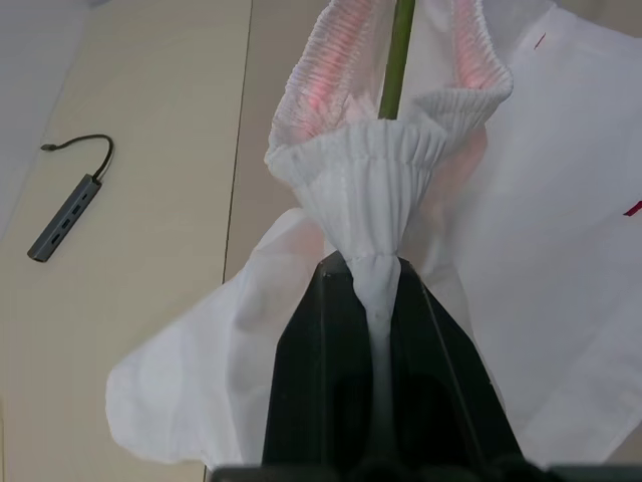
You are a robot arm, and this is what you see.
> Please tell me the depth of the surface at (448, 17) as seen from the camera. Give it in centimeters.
12.0 cm.
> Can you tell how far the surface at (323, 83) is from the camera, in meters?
0.119 m.
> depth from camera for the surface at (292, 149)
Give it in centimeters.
8.0 cm.
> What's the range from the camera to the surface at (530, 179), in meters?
0.228 m.
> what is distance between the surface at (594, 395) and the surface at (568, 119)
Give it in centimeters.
15.7 cm.
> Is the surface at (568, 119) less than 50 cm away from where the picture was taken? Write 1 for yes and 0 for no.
1
